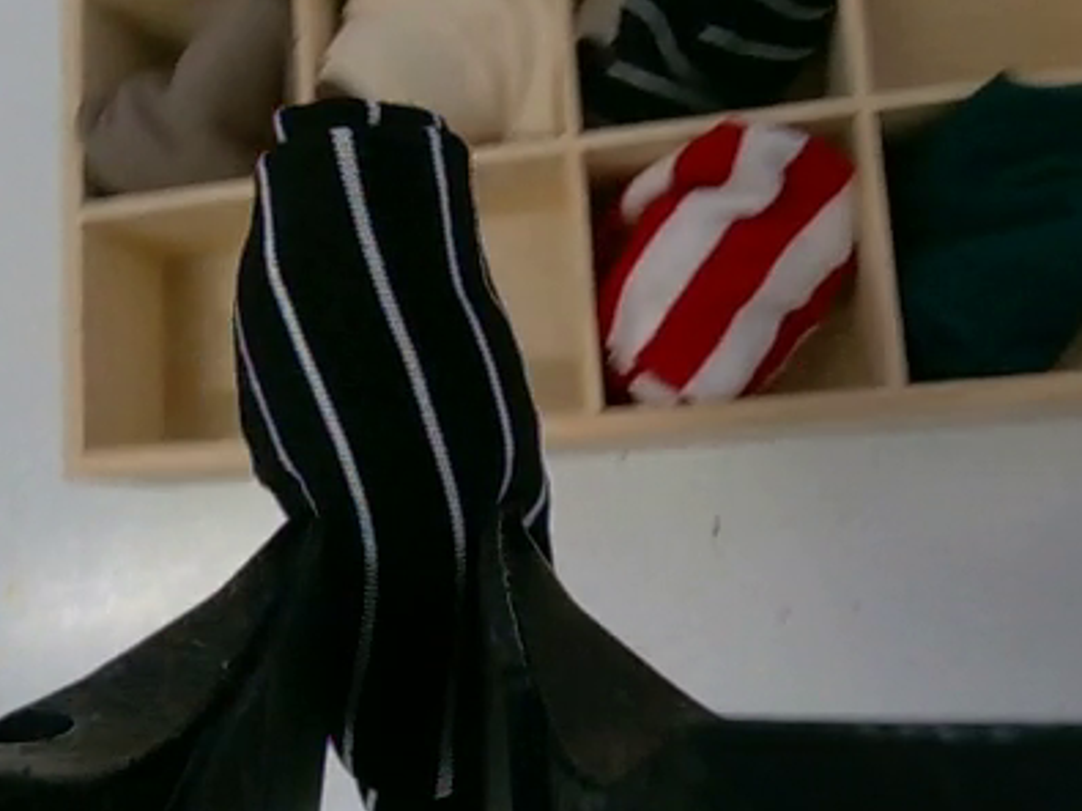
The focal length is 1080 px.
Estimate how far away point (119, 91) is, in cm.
33.2
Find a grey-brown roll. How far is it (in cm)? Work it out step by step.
Pixel: (193, 108)
Opposite edges: (82, 102), (286, 76)
Apparent size = √((286 - 82)² + (102 - 76)²) = 206 px
Actual size ≈ 6.4 cm
Depth = focal length · actual size / apparent size = 1080 · 6.4 / 206 = 33.6 cm
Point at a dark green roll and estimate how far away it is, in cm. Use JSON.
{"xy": [1028, 215], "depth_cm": 26.3}
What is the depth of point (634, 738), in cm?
7.5
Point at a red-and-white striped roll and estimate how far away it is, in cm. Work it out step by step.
Pixel: (727, 253)
Opposite edges: (725, 121), (725, 398)
Apparent size = 398 - 121 = 277 px
Actual size ≈ 7.1 cm
Depth = focal length · actual size / apparent size = 1080 · 7.1 / 277 = 27.7 cm
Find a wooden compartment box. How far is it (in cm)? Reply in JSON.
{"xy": [645, 426], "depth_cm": 27.5}
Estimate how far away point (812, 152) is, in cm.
27.7
